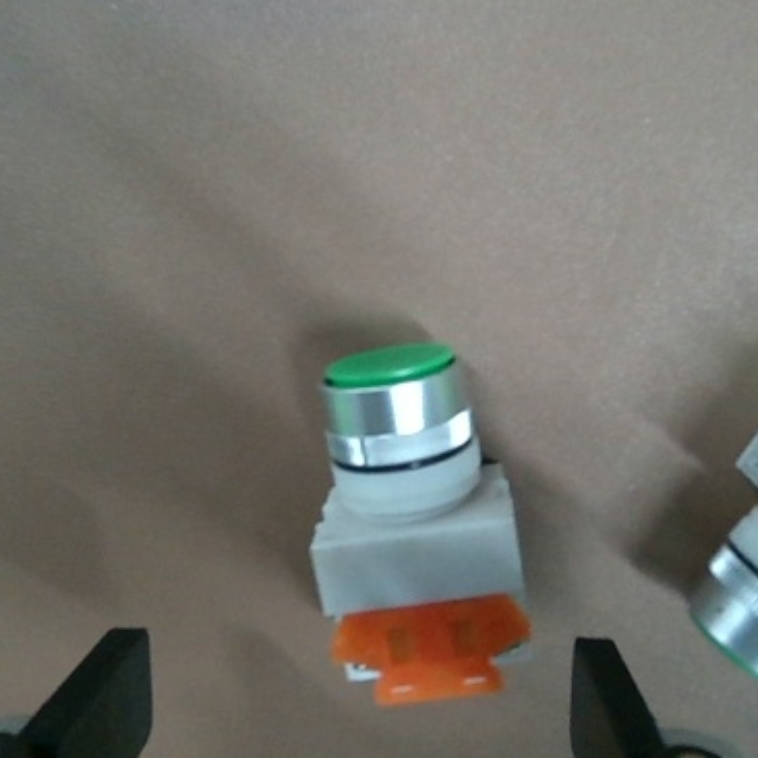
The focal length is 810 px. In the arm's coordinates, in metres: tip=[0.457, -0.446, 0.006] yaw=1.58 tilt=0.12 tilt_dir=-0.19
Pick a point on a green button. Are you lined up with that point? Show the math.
Green button: pixel (411, 514)
Spot straight below the gripper: (367, 652)
Error right in the picture: about 0.011 m
Error up in the picture: about 0.043 m
Picture right, in the arm's axes = (cos(yaw), sin(yaw)) = (cos(1.58), sin(1.58)) = (-0.009, 1.000)
Picture up, in the arm's axes = (-sin(yaw), cos(yaw)) = (-1.000, -0.009)
Move = error right * picture right + error up * picture up = 0.011 * (-0.009, 1.000) + 0.043 * (-1.000, -0.009) = (-0.043, 0.011) m
New position = tip + move = (0.457, -0.446) + (-0.043, 0.011) = (0.414, -0.435) m
Length of the move = sqrt((-0.043)^2 + 0.011^2) = 0.044 m
Lined up (within 0.02 m)? 0.044 >= 0.02, so no
